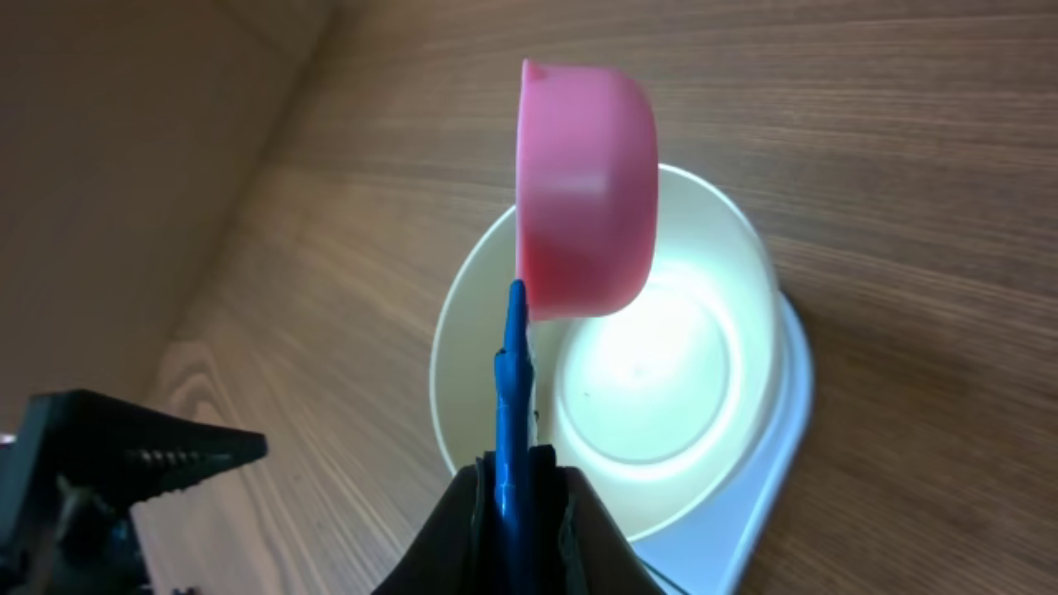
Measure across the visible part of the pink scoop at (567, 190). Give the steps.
Physical size ~ 3.5 cm
Opposite edges: (516, 190), (657, 190)
Size in pixels = 657 - 516 = 141 px
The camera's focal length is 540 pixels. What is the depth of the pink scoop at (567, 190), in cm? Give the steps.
Distance = focal length * physical size / size in pixels = 540 * 3.5 / 141 = 13.4 cm
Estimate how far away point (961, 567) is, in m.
0.206
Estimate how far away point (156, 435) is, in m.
0.221
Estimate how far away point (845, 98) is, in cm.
29.3
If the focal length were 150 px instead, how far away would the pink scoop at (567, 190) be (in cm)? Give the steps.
Distance = focal length * physical size / size in pixels = 150 * 3.5 / 141 = 3.7 cm
